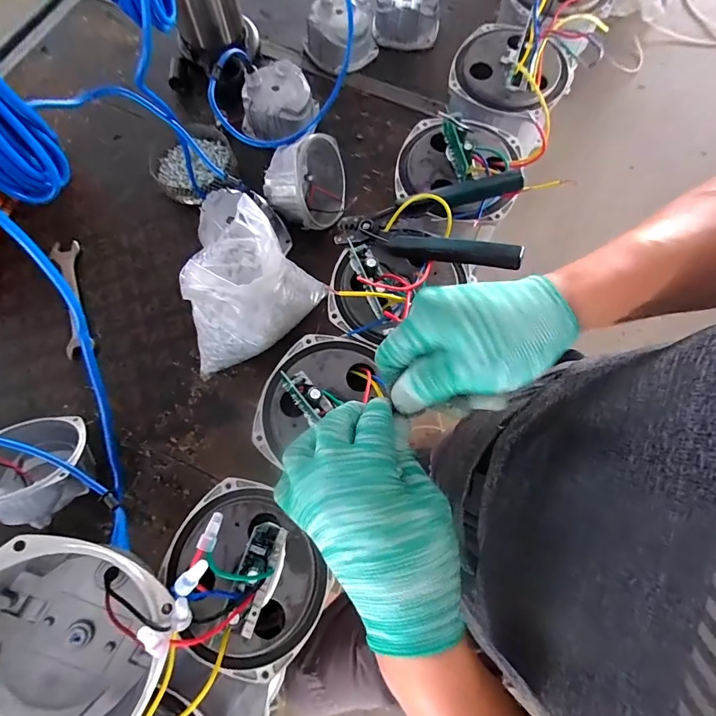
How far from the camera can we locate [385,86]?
0.774 m

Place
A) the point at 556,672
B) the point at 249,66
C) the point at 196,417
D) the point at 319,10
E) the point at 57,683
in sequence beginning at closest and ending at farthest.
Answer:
the point at 556,672
the point at 57,683
the point at 196,417
the point at 249,66
the point at 319,10

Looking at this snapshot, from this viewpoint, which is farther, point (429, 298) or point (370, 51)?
point (370, 51)

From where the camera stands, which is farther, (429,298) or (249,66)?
(249,66)

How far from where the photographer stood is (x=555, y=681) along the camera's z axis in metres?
0.211

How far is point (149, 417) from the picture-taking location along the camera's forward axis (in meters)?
0.594

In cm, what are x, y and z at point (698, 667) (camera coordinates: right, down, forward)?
(13.2, 12.0, 15.2)

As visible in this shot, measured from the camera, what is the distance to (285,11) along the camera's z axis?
0.858m

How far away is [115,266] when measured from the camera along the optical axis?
2.185 feet

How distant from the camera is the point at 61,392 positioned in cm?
61.1

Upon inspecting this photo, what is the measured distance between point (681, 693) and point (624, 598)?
0.131 ft

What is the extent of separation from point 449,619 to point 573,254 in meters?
2.252

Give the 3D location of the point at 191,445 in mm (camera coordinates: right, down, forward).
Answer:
(-246, 130, 582)

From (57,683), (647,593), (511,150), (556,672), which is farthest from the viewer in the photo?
(511,150)

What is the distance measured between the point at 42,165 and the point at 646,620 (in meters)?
0.539

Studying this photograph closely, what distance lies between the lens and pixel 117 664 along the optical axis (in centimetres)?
30.4

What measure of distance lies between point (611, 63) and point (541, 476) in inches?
91.95

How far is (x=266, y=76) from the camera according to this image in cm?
69.1

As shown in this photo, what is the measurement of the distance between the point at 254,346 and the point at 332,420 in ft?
1.079

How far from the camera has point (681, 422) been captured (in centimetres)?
20.0

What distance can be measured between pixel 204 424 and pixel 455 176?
18.78 inches

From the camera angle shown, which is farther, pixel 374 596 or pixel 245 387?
pixel 245 387

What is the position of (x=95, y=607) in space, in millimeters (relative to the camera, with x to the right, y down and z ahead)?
(-202, 192, 303)
